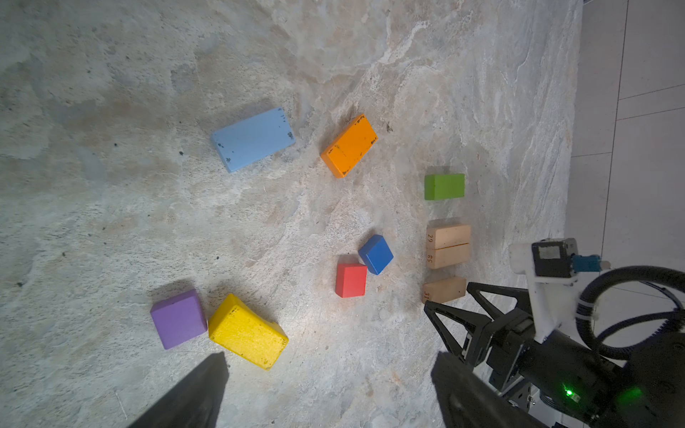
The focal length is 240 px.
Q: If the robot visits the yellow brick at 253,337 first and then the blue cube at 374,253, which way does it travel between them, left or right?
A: Right.
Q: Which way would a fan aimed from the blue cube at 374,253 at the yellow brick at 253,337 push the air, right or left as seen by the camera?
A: Left.
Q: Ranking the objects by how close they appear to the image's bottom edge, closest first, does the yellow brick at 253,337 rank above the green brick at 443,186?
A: Yes.
